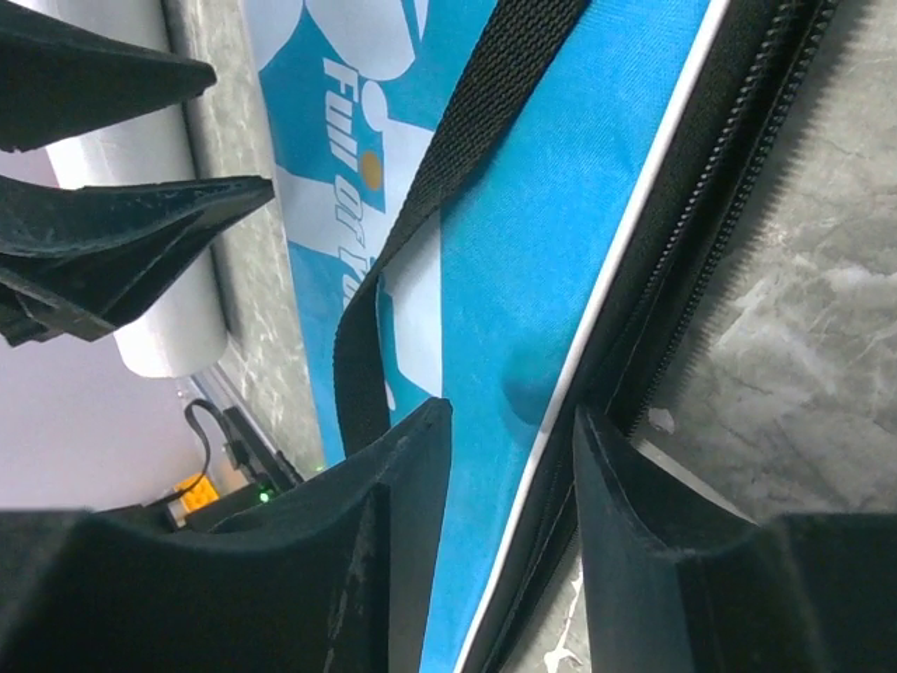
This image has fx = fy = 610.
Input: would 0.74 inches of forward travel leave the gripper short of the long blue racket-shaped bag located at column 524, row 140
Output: Yes
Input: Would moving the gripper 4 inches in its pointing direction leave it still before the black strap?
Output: No
